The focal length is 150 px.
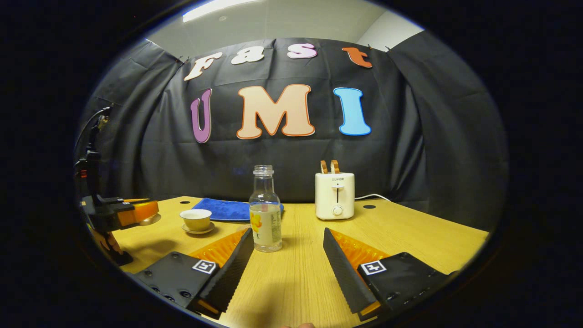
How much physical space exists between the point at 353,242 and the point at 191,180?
2.879 ft

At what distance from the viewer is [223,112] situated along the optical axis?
0.661 metres

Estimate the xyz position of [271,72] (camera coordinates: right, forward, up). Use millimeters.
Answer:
(-119, 645, 615)

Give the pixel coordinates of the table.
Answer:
(409,237)

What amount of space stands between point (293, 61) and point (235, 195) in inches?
37.29

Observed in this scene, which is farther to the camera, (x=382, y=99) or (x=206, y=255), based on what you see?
(x=382, y=99)

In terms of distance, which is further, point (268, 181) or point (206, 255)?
point (268, 181)

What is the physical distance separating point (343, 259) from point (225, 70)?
107.1 cm

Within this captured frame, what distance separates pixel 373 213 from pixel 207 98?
981 mm

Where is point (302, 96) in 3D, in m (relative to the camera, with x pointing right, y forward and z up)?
(0.048, 0.637, 0.402)

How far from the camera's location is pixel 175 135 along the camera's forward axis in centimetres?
68.9

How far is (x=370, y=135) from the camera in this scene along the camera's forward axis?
0.626 metres

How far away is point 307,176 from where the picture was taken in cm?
67.5

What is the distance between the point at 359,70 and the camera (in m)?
0.626

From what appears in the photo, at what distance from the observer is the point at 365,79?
62.4 cm

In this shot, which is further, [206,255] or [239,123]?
[239,123]

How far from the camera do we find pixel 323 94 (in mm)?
638

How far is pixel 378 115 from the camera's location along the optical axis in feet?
2.027
